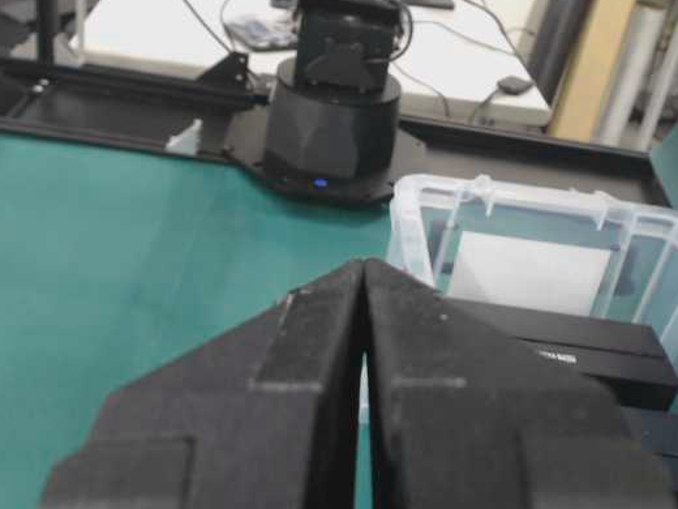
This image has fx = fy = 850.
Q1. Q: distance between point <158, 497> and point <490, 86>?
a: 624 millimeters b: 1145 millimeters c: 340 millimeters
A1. b

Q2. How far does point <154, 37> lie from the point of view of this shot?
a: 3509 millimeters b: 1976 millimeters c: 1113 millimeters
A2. c

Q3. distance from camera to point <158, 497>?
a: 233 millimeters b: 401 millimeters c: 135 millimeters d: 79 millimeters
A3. d

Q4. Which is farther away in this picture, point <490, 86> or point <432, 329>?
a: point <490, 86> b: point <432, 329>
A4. a

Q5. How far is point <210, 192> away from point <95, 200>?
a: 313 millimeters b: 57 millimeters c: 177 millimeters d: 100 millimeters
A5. d

